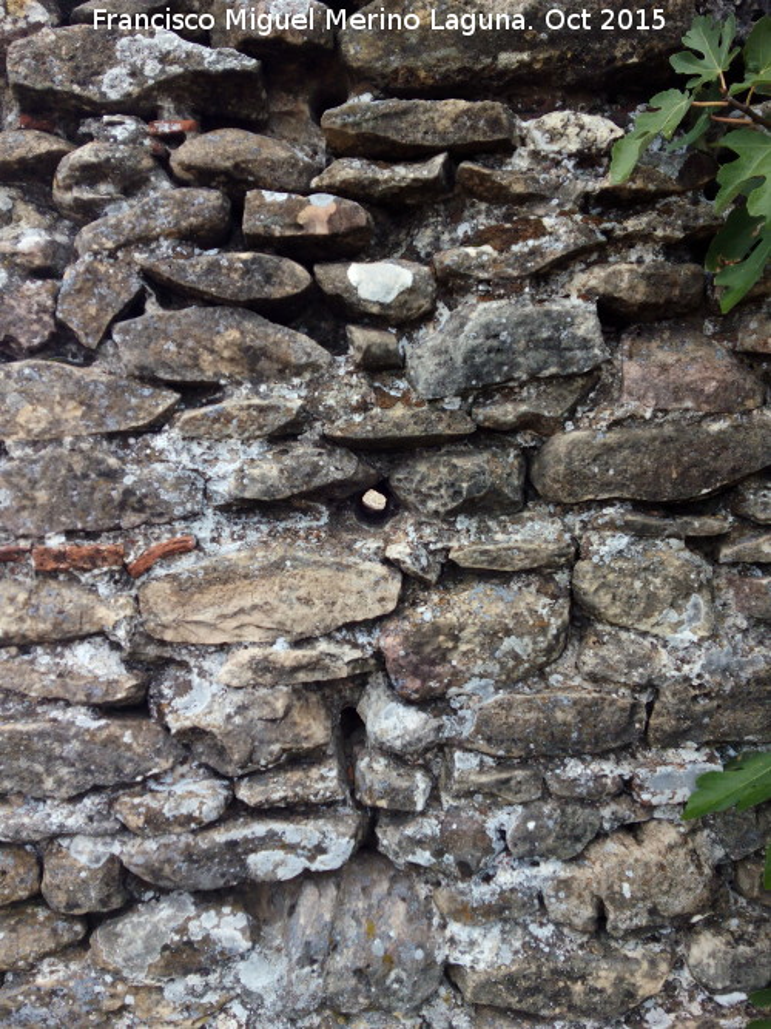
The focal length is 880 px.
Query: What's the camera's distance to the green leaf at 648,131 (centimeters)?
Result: about 99.8 centimeters
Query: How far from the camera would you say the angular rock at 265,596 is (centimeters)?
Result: about 112.9 centimeters
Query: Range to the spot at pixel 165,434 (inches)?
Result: about 45.0 inches
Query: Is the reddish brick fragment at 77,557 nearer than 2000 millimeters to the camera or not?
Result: yes
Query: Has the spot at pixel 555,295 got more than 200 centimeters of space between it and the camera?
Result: no
